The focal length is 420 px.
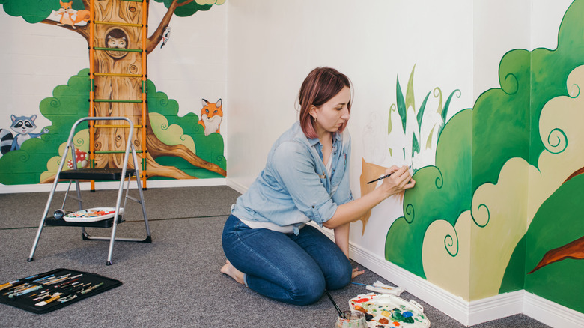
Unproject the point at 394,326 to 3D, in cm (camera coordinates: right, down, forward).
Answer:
(36, 57, 147)

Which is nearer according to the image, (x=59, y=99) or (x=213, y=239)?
(x=213, y=239)

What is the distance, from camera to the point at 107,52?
459 cm

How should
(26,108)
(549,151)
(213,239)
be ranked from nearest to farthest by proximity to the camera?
(549,151) < (213,239) < (26,108)

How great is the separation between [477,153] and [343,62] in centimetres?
108

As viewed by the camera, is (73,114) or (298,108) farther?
(73,114)

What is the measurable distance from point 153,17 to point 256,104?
1.81 m

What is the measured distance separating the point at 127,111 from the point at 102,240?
7.80 feet

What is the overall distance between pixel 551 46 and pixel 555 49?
0.03 metres

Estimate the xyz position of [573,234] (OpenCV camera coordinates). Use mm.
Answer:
(966, 243, 1438)

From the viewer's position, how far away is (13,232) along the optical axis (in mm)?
2799

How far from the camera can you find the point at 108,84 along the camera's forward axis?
15.2 feet

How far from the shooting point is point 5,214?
3342 mm

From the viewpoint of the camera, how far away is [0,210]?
3488 millimetres

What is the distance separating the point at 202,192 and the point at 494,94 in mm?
3493

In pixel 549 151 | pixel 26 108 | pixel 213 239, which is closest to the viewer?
pixel 549 151

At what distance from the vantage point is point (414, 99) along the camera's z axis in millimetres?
1797

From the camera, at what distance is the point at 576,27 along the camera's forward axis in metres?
1.38

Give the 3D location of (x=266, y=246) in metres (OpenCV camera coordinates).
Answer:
(-0.10, 0.34, 1.70)

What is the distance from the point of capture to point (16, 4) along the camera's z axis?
169 inches

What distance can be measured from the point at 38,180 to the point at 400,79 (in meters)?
4.15

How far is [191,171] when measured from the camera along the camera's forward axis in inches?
196

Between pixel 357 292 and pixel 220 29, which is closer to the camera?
pixel 357 292
